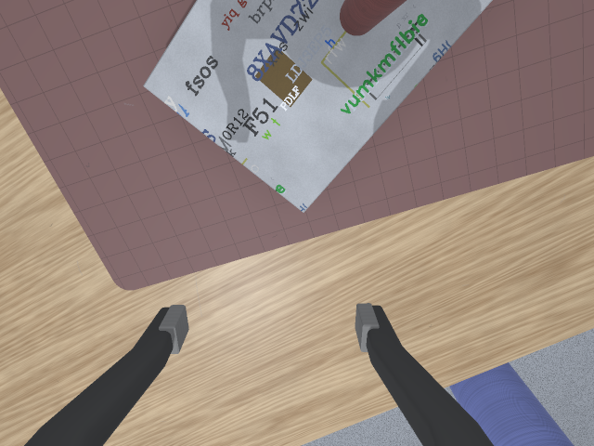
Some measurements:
**Question:** Determine the distance from the spot at pixel [160, 196] to the spot at pixel [325, 81]. I need it in millimetres. Number only.
**Answer:** 157

**Question:** Camera distance of the spot at pixel [528, 333] in millimetres? Number only.
**Answer:** 324

**Question:** Is the spot at pixel [160, 196] nearer to the camera than the spot at pixel [325, 81], or the other way round?
**Answer:** spot at pixel [325, 81]

**Question:** What's the range from the camera to the spot at pixel [167, 19] in millimetres? Number only.
**Answer:** 228

**Question:** What's the distance from my viewpoint to the spot at pixel [19, 51] in millimetres? Number only.
**Answer:** 235

